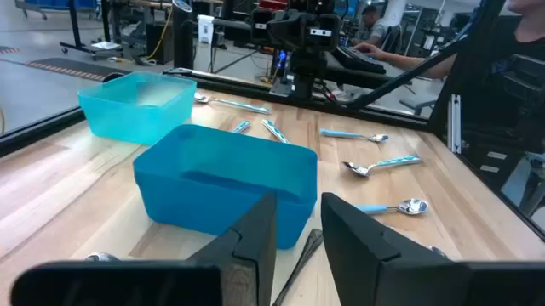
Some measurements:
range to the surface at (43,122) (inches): 16.0
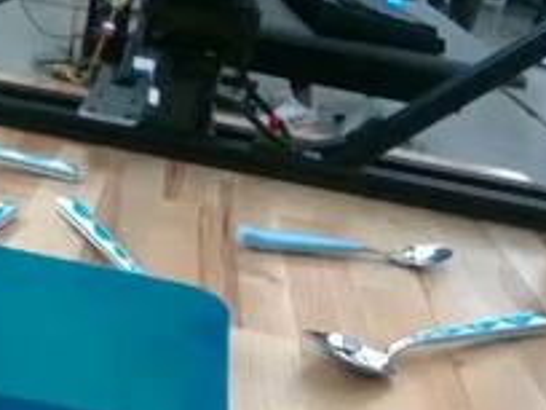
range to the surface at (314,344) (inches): 18.1
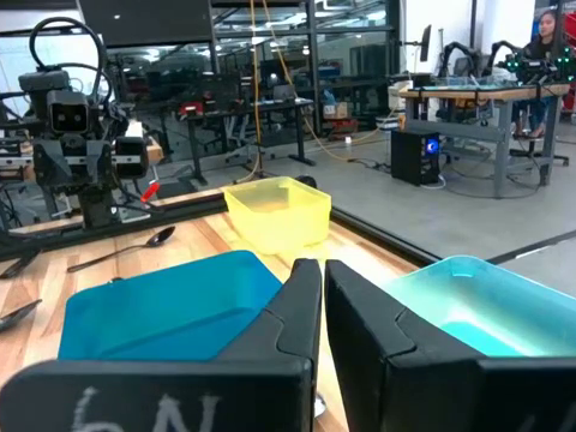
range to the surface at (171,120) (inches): 171.6
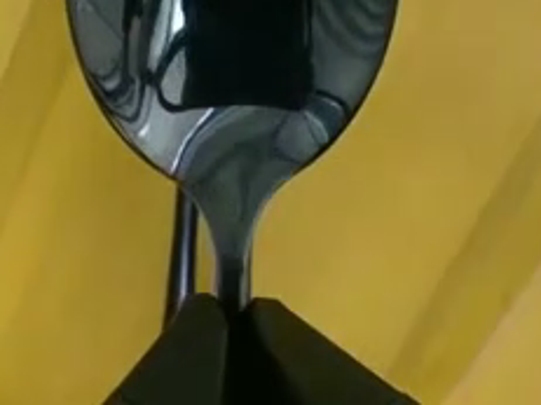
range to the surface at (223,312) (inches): 3.9
